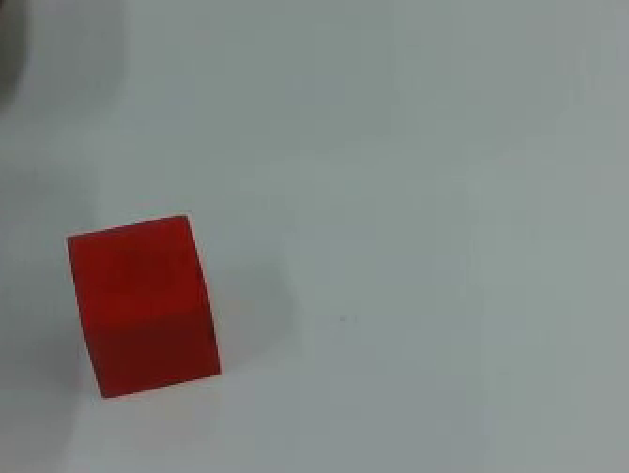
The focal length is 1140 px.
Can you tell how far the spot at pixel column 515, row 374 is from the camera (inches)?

18.3 inches

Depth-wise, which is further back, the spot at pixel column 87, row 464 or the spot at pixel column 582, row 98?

the spot at pixel column 582, row 98

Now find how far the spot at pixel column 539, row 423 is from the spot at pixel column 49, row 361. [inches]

7.9 inches

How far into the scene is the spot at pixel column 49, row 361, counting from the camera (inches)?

18.7 inches

